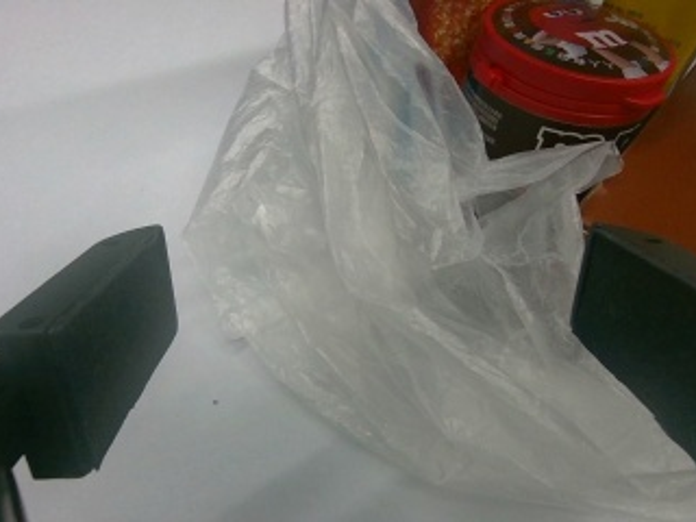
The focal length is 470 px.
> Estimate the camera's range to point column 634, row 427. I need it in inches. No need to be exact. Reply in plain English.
Close to 5 inches.
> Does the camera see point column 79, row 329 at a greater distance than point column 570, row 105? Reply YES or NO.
NO.
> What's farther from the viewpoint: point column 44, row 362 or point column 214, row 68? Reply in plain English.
Point column 214, row 68 lies farther out.
